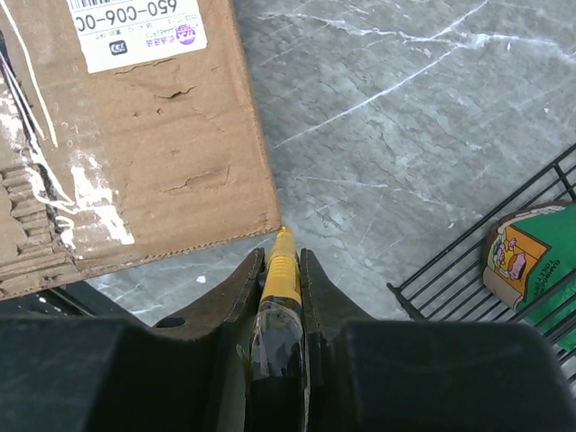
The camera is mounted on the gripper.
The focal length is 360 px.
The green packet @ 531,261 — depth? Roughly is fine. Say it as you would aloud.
twenty-nine centimetres
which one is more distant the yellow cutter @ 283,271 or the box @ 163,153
the box
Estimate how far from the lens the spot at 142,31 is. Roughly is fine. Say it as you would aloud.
fifteen centimetres
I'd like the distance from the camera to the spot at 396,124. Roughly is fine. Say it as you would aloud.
thirty-five centimetres
